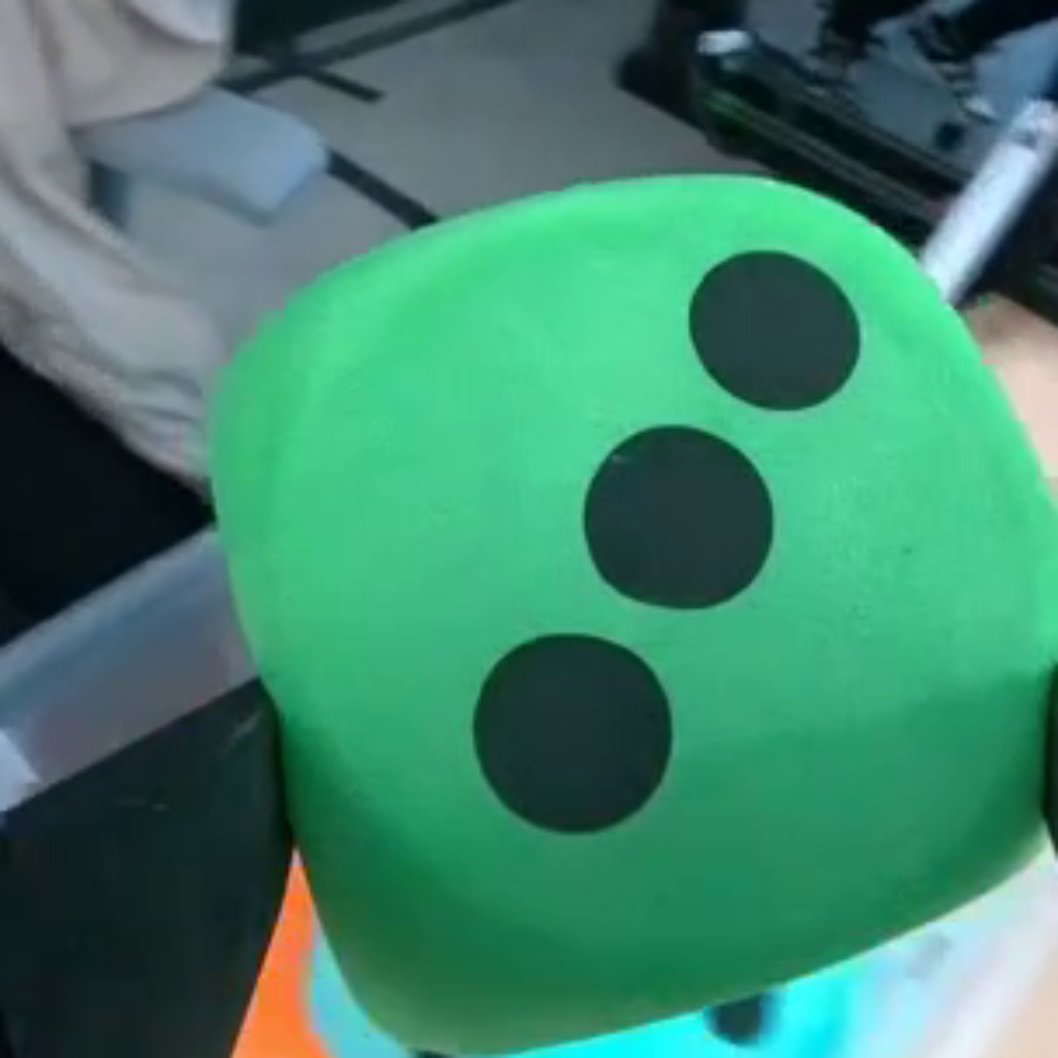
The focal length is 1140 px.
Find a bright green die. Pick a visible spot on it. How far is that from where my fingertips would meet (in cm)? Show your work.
Where the fingertips would meet: at (695, 733), depth ~ 10.9 cm
Bright green die: at (666, 565), depth ~ 10.2 cm
Forward = object depth - fingertip depth = 10.2 - 10.9 = -0.7 cm
Right of the fingertips ~ -0.3 cm
Down from the fingertips ~ -1.6 cm
Distance = sqrt(forward**2 + right**2 + down**2) = sqrt((-0.7)**2 + (-0.3)**2 + (-1.6)**2) = 1.8 cm
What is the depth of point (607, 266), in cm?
10.6
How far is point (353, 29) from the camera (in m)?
2.490
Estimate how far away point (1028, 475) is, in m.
0.109
